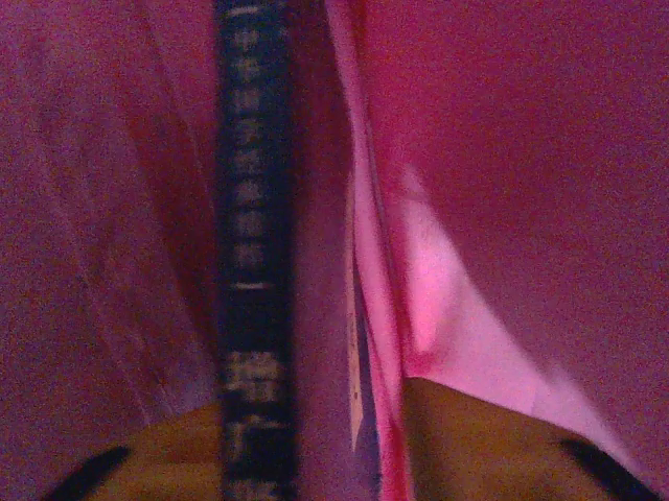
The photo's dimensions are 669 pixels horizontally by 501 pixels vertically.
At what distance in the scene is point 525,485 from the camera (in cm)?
5.9

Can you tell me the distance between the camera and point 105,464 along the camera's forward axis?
0.060 metres

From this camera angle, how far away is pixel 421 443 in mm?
67

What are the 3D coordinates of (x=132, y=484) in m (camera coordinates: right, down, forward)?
(-0.028, 0.032, 0.056)

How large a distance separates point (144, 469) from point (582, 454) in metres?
0.064

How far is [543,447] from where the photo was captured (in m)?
0.062

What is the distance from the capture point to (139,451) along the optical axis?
0.063m

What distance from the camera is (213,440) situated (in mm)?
73

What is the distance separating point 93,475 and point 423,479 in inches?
1.98

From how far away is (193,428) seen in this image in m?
0.071

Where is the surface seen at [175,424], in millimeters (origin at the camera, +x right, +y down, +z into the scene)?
(-29, 31, 71)

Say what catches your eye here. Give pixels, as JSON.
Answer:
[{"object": "dark blue book", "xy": [255, 261]}]

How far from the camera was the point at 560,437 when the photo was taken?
0.209ft
